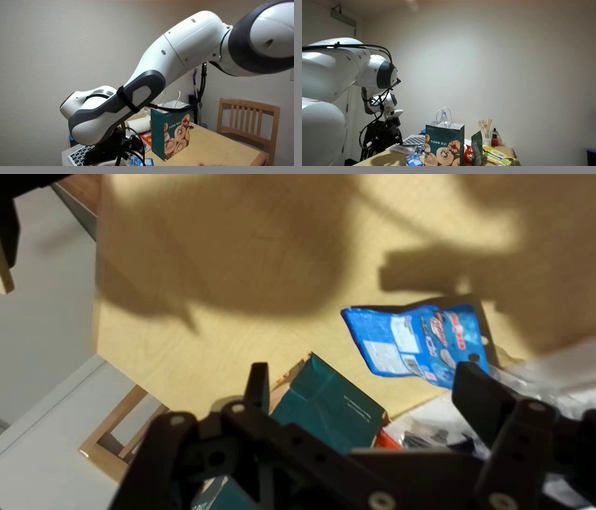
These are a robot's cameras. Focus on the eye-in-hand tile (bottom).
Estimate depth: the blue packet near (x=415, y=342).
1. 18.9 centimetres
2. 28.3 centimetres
2. 28.3 centimetres
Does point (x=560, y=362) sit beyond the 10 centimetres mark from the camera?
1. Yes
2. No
1. Yes
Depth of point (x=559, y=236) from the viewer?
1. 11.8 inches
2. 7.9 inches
2. 7.9 inches
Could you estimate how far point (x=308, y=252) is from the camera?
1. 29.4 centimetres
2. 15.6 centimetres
1. 29.4 centimetres
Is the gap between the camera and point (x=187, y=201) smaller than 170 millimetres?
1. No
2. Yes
1. No
